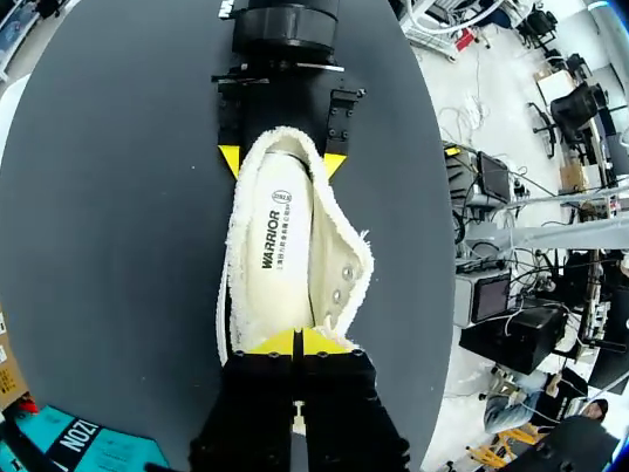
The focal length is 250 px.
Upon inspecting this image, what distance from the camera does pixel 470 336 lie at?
118.5 cm

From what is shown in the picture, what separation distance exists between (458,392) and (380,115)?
6.486ft

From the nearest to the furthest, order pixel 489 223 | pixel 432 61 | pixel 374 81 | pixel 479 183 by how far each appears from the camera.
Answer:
1. pixel 374 81
2. pixel 479 183
3. pixel 489 223
4. pixel 432 61

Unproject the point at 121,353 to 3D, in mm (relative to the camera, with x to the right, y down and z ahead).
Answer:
(-212, 130, 188)

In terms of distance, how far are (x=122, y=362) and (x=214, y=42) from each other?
1.311 ft

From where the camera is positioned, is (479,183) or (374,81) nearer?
(374,81)

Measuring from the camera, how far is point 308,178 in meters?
0.219

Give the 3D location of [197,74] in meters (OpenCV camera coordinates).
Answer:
(-0.131, -0.188, 0.217)

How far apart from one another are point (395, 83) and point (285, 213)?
0.243 m

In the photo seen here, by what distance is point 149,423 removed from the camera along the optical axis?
0.618ft

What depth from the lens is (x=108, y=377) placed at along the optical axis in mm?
180

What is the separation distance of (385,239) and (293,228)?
0.110 meters

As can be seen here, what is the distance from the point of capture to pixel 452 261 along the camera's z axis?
0.949 ft

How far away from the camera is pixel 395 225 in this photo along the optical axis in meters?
0.267

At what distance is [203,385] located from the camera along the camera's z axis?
8.31 inches

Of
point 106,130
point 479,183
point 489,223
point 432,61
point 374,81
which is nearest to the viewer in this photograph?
point 106,130

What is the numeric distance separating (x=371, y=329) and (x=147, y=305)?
242 mm

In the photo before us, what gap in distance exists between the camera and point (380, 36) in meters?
0.281

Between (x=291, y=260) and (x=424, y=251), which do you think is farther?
(x=424, y=251)

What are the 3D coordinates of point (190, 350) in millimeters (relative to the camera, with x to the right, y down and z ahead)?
(-125, 117, 210)

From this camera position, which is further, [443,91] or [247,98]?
[443,91]

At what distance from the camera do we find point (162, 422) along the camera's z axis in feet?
0.635

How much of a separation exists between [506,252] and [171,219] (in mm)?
1213
